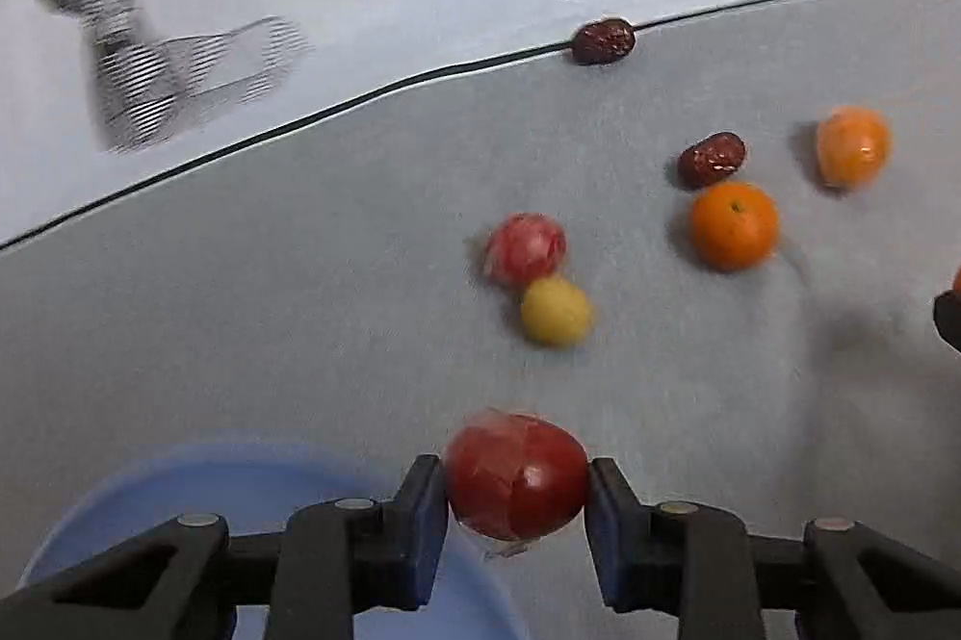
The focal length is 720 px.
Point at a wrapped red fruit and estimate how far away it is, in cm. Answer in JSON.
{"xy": [516, 477], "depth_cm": 13.6}
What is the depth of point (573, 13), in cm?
36.5
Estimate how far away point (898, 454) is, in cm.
24.6
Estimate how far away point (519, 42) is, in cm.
35.4
